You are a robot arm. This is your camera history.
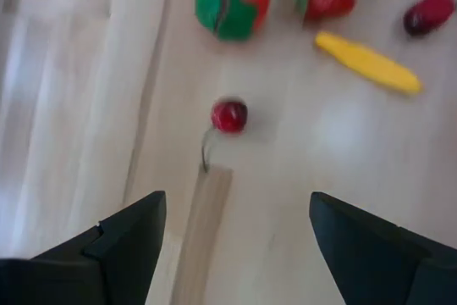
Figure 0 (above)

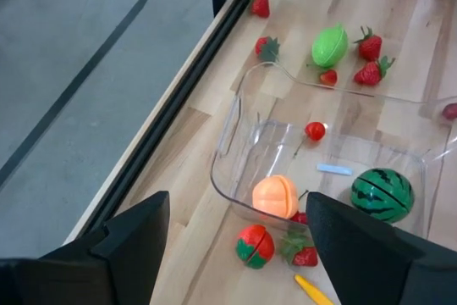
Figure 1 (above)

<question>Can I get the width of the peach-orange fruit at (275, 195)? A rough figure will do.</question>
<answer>5 cm</answer>
